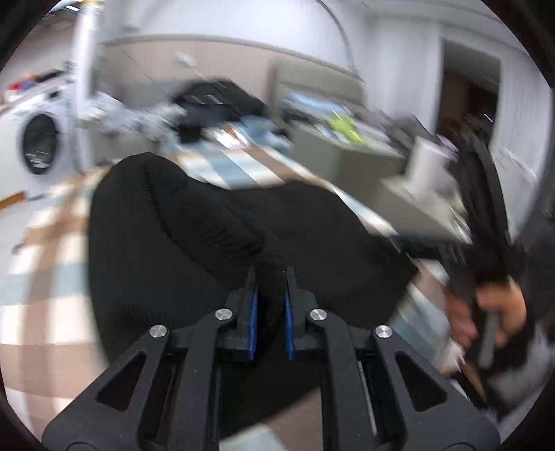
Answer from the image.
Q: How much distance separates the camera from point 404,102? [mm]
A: approximately 3094 mm
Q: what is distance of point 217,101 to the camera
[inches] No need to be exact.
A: approximately 45 in
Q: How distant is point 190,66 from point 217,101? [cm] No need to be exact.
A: approximately 149 cm
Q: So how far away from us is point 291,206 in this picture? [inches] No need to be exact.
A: approximately 14 in
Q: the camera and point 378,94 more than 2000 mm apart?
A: yes
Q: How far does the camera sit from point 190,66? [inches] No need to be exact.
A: approximately 76 in
